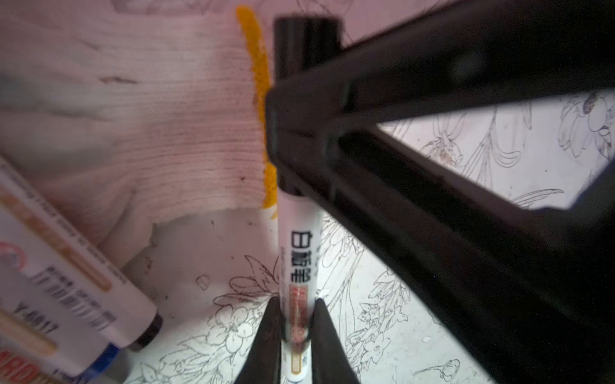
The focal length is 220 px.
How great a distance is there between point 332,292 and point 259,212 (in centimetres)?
6.2

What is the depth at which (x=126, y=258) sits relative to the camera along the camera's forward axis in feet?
0.25

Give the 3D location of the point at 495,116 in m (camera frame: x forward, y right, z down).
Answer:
(0.147, 0.135, -0.046)

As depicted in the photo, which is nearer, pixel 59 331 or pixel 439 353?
pixel 59 331

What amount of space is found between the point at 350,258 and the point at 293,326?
0.06 m

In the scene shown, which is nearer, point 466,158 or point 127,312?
point 127,312

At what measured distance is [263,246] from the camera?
100mm

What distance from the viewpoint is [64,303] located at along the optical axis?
6.1 cm

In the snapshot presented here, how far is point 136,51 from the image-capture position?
6.4cm

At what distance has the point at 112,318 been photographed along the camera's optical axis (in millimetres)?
66

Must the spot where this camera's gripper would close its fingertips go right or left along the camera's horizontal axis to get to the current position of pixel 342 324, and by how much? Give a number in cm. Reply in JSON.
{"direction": "right", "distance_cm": 2.7}

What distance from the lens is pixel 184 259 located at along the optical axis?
8.8 cm

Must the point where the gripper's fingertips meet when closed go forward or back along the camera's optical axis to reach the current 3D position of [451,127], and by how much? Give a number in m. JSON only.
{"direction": "forward", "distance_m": 0.037}

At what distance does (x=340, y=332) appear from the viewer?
0.13 meters

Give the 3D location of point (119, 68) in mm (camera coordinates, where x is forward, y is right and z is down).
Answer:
(63, -52, -33)

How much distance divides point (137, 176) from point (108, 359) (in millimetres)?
58

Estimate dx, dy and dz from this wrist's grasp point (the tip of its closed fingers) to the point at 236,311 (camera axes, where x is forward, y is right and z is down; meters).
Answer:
(0.005, -0.028, 0.003)

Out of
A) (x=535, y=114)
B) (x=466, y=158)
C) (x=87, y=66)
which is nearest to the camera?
(x=87, y=66)

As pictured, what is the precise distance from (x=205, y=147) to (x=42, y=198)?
45 millimetres

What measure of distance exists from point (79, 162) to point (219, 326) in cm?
8.0

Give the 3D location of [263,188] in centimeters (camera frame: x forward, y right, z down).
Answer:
(8.7, -1.4, 0.0)

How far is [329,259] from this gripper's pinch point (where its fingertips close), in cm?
3.0

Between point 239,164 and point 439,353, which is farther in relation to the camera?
point 439,353

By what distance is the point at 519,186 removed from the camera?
6.83 inches

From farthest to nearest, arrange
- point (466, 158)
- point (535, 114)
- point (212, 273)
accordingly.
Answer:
point (535, 114), point (466, 158), point (212, 273)

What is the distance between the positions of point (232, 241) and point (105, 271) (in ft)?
0.14

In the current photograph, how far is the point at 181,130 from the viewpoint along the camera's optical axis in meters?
0.07
